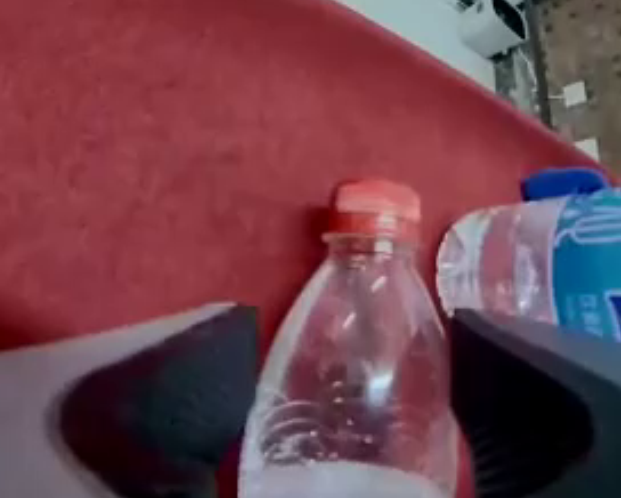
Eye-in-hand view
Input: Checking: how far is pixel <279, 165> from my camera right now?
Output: 4.9 inches.
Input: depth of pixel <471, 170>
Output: 6.6 inches.
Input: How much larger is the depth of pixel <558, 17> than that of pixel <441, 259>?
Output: 35.1 inches.
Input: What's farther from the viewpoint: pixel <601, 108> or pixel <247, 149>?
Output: Pixel <601, 108>.
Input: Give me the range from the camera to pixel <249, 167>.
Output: 4.7 inches.
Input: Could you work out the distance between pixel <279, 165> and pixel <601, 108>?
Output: 56.0 inches.
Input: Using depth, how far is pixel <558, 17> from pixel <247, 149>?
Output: 68.4 inches.
